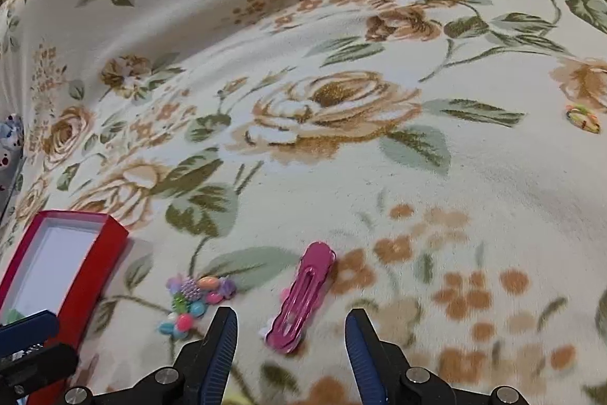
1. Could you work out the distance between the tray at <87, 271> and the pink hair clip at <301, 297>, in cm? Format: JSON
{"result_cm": 17.8}
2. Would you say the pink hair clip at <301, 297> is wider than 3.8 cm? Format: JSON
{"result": false}
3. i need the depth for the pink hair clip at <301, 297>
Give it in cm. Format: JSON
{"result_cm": 15.9}
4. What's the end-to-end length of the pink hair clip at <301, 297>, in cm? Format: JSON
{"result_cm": 6.0}
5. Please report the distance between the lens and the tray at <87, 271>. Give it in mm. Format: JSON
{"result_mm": 217}
